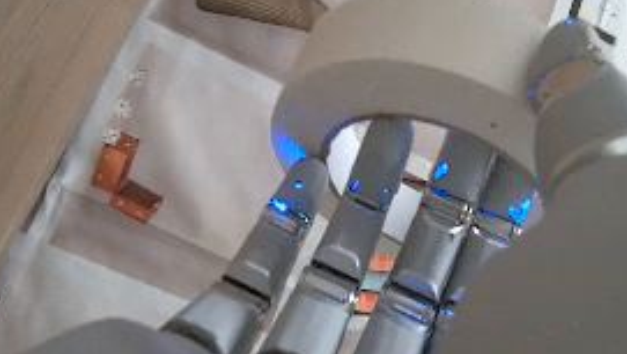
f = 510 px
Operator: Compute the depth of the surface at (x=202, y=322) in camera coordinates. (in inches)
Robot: 4.4
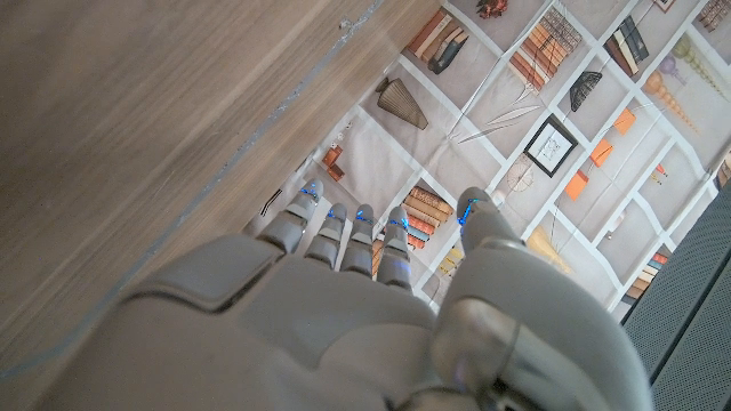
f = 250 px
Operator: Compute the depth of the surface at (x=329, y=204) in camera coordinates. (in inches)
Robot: 22.0
